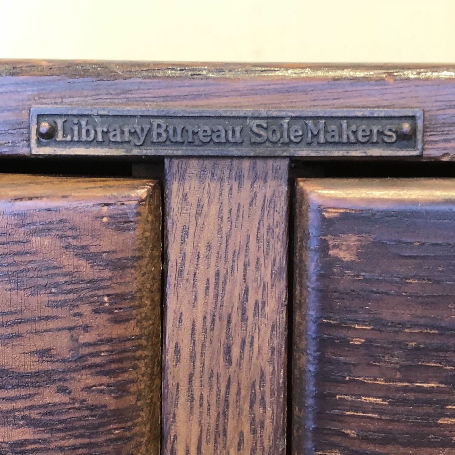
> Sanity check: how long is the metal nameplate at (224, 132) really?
6.5 cm
